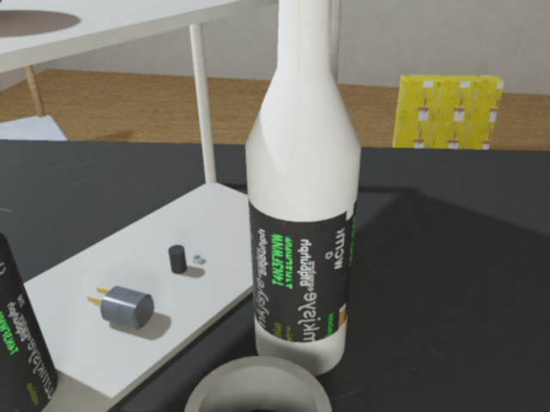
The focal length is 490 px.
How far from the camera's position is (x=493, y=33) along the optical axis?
10.138 ft

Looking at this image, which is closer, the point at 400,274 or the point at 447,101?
the point at 400,274

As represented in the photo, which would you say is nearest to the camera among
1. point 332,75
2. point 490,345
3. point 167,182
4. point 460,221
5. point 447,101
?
point 332,75

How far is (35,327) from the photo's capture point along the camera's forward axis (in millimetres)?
342

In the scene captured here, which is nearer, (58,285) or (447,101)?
(58,285)

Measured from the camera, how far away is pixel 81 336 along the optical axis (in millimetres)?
422

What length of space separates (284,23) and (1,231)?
0.461m

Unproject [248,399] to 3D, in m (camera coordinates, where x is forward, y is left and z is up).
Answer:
(0.361, 0.019, -0.142)

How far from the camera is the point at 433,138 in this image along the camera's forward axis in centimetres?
194.2

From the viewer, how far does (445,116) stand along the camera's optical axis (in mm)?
1890

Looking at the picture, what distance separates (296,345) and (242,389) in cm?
5.1

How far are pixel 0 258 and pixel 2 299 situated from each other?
0.025 m

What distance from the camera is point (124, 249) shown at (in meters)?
0.527

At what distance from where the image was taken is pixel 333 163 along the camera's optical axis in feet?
0.972

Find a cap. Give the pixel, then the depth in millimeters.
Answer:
[177,259], 480 millimeters

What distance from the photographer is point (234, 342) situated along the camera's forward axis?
42.5 cm

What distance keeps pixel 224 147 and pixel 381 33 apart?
2.793 m

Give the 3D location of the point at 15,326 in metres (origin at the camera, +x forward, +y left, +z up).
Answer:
(0.317, 0.167, -0.078)
